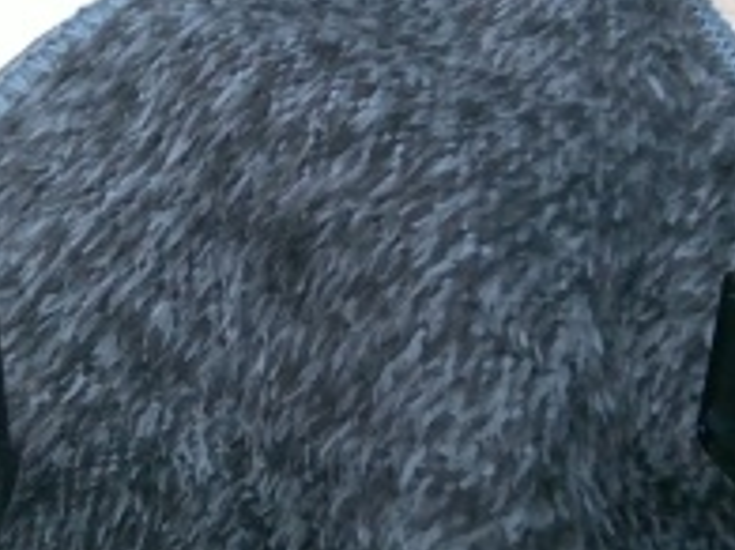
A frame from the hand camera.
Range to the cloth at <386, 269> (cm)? Around 11cm
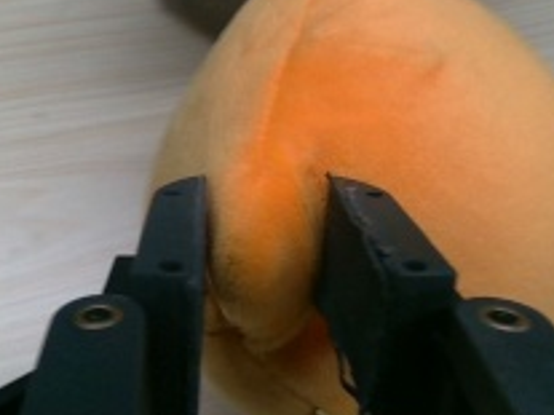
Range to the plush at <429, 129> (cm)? Around 12cm
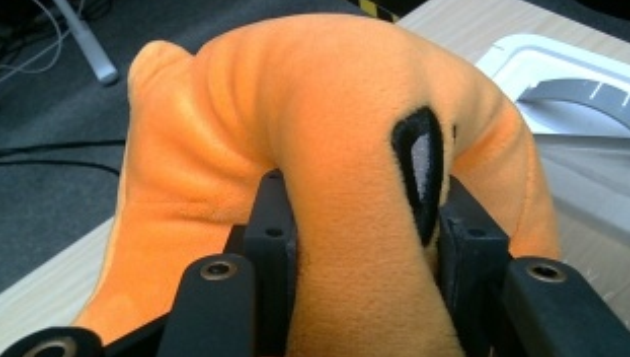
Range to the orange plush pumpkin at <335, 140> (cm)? Around 9cm
